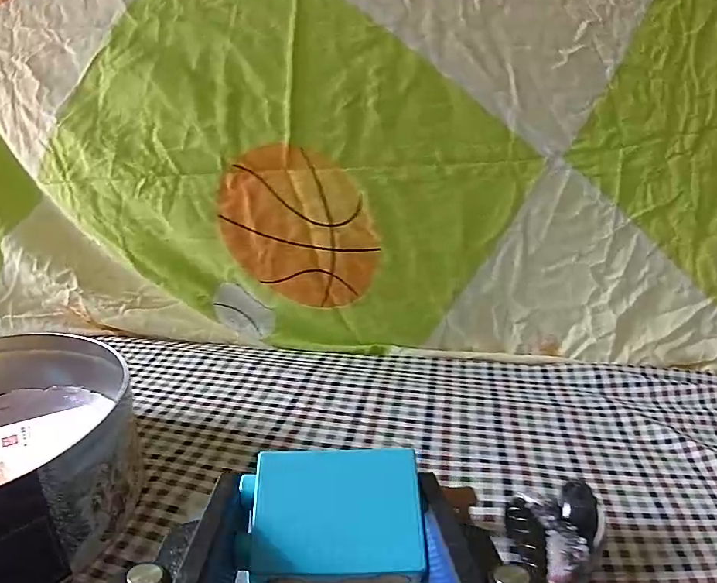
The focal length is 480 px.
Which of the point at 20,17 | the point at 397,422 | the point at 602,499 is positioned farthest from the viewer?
the point at 20,17

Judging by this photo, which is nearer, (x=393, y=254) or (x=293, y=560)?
(x=293, y=560)

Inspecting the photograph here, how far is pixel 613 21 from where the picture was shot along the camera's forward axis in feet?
1.208

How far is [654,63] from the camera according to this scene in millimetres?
373

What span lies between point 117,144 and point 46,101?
0.115 meters

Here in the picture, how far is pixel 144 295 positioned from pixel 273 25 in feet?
1.047

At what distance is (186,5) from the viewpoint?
1.275ft

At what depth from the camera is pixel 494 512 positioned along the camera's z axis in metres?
0.249

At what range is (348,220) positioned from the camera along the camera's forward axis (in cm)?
44.1

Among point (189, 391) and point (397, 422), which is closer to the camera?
point (397, 422)

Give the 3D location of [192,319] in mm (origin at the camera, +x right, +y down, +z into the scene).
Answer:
(-182, 28, 501)

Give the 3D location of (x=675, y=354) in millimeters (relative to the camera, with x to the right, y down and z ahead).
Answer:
(348, 55, 433)

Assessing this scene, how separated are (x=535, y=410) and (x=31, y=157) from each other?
59.1cm

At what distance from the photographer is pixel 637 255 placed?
0.424 m

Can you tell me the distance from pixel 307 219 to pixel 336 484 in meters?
0.363

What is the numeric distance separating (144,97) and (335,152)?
7.90 inches

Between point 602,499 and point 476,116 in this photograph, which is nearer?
point 602,499

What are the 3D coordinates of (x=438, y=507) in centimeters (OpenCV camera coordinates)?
(1.8, 4.5, 9.2)

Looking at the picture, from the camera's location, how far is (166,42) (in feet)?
1.306

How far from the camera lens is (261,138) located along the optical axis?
1.383ft

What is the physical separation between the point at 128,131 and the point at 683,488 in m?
0.575

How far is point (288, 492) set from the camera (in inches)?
3.83

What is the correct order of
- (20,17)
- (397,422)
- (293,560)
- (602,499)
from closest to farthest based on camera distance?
(293,560)
(602,499)
(397,422)
(20,17)
